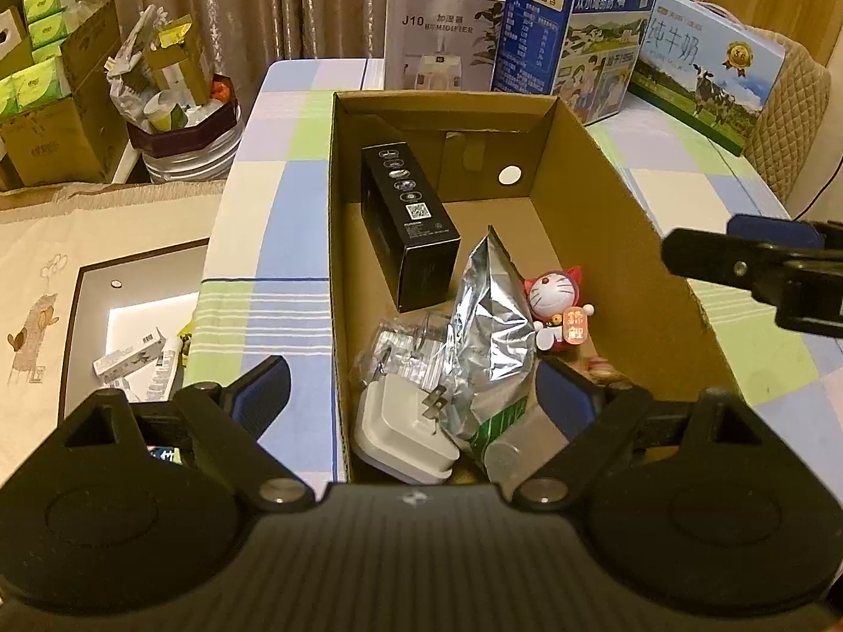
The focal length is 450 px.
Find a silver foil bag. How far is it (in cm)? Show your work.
Position in the image: (490, 335)
Edges: (446, 340), (534, 349)
Size in the image = sqrt((534 - 446)^2 + (349 - 340)^2) = 88 px
Real size ≈ 6.2 cm
Distance from the camera = focal length * real size / size in the image = 450 * 6.2 / 88 = 31.7 cm
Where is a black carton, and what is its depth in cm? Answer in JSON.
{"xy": [414, 235], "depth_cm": 32.2}
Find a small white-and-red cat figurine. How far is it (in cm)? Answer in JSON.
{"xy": [560, 322], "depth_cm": 33.5}
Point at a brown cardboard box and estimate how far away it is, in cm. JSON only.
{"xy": [570, 211], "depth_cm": 39.3}
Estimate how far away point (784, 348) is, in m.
0.36
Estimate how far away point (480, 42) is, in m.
0.48
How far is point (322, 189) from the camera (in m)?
0.47
